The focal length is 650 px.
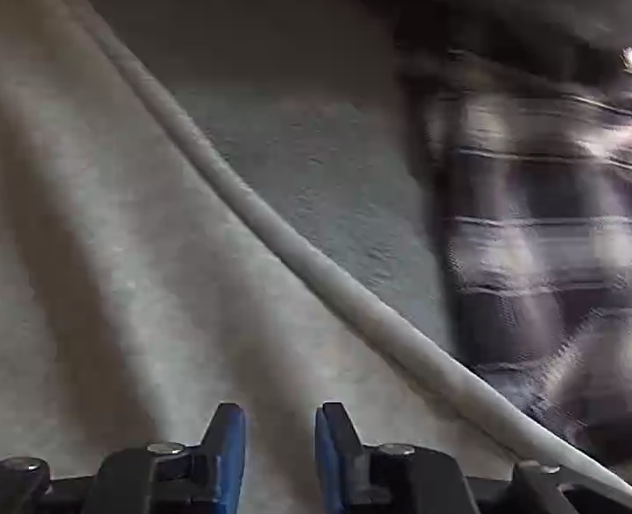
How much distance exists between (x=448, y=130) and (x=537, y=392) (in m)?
0.111

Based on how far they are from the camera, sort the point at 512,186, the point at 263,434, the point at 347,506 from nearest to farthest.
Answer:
the point at 347,506 < the point at 263,434 < the point at 512,186

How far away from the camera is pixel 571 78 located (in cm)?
29.0

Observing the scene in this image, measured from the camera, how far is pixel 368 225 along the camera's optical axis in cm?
22.8

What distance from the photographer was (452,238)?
232 mm

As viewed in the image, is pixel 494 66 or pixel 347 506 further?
pixel 494 66

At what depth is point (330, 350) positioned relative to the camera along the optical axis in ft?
0.652

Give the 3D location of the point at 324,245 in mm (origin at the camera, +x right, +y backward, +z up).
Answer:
(3, -219, 4)

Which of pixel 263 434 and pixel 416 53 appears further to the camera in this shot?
pixel 416 53

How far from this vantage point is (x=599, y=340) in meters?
0.219

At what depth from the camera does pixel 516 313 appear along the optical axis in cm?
22.0

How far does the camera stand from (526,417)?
193 millimetres

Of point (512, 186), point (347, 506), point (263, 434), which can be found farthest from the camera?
point (512, 186)

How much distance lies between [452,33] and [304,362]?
0.177m

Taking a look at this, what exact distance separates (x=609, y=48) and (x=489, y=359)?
0.188 meters

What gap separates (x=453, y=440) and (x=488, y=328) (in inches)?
1.69

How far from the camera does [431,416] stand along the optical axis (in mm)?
194

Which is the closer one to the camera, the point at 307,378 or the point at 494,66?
the point at 307,378

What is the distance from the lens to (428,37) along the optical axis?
11.39 inches

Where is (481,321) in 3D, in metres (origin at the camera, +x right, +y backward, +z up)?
(0.056, -0.216, -0.021)

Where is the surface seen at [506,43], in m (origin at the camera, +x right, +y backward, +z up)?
(0.089, -0.285, 0.100)

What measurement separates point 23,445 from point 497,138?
0.678 feet

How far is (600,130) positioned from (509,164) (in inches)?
2.39
